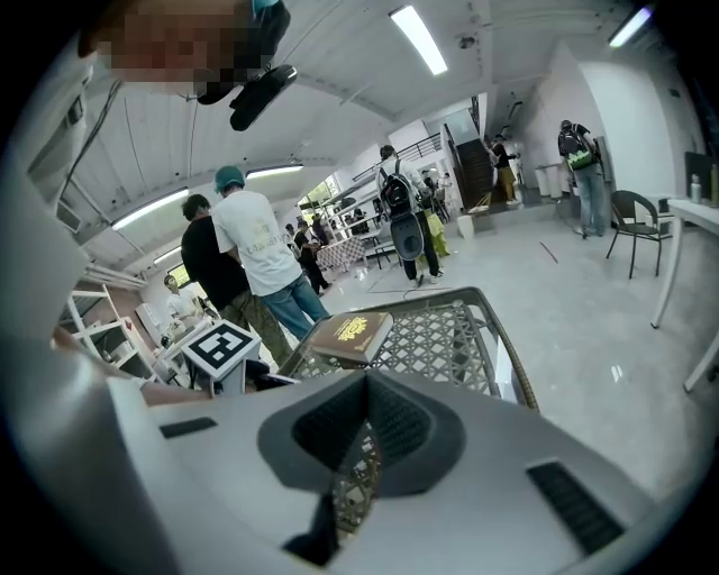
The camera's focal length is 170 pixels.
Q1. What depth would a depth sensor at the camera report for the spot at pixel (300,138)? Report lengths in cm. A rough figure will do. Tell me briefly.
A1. The spot at pixel (300,138) appears at a camera distance of 237cm.

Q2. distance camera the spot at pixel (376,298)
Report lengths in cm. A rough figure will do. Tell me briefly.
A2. In this image, the depth of the spot at pixel (376,298) is roughly 221cm.

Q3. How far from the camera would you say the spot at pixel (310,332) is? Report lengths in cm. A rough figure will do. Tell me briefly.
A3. The distance from the camera to the spot at pixel (310,332) is 64cm.

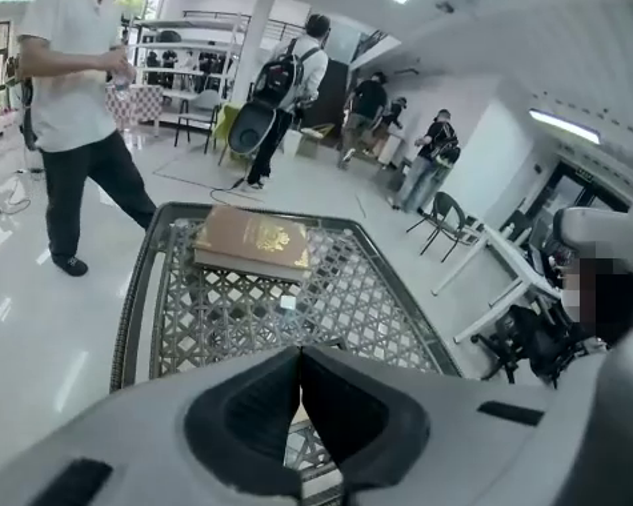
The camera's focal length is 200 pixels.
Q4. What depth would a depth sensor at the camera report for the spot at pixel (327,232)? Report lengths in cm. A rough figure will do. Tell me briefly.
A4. The spot at pixel (327,232) appears at a camera distance of 60cm.

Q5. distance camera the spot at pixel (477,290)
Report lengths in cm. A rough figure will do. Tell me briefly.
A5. In this image, the depth of the spot at pixel (477,290) is roughly 213cm.

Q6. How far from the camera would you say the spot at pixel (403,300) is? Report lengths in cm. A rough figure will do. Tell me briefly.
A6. The distance from the camera to the spot at pixel (403,300) is 50cm.

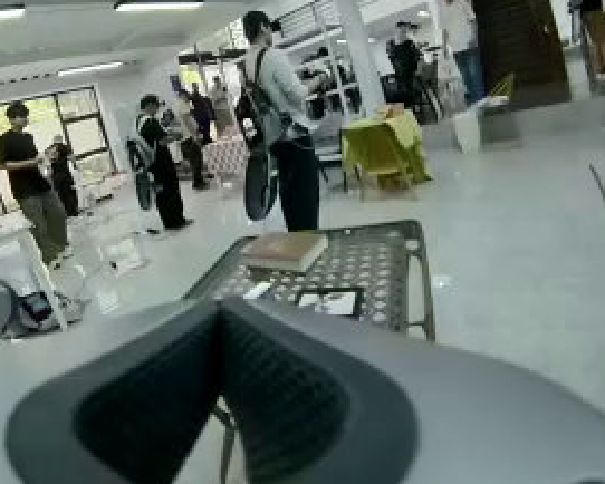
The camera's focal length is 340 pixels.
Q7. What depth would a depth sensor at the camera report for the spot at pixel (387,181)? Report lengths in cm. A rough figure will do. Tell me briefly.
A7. The spot at pixel (387,181) appears at a camera distance of 331cm.

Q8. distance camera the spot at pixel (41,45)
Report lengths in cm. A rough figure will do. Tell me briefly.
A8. In this image, the depth of the spot at pixel (41,45) is roughly 313cm.

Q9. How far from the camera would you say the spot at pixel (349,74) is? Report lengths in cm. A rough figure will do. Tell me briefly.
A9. The distance from the camera to the spot at pixel (349,74) is 414cm.

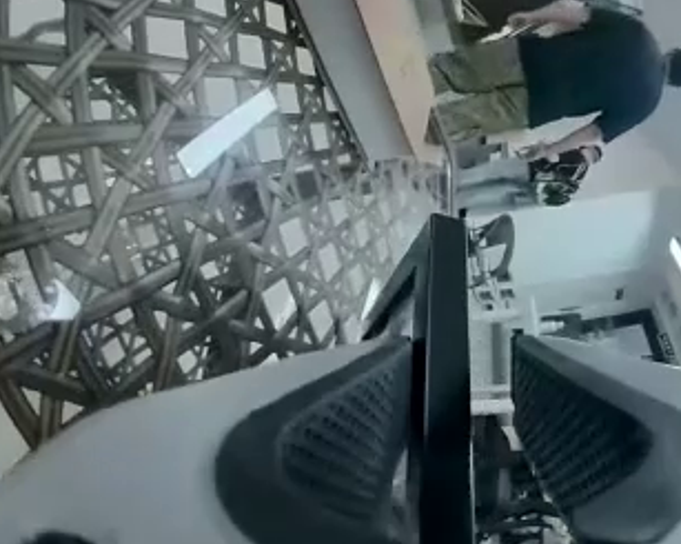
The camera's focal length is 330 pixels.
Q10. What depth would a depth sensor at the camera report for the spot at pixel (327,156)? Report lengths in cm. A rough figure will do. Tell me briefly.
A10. The spot at pixel (327,156) appears at a camera distance of 26cm.

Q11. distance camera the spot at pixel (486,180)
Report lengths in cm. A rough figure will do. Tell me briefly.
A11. In this image, the depth of the spot at pixel (486,180) is roughly 303cm.

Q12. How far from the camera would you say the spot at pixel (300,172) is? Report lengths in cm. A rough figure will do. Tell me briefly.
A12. The distance from the camera to the spot at pixel (300,172) is 23cm.

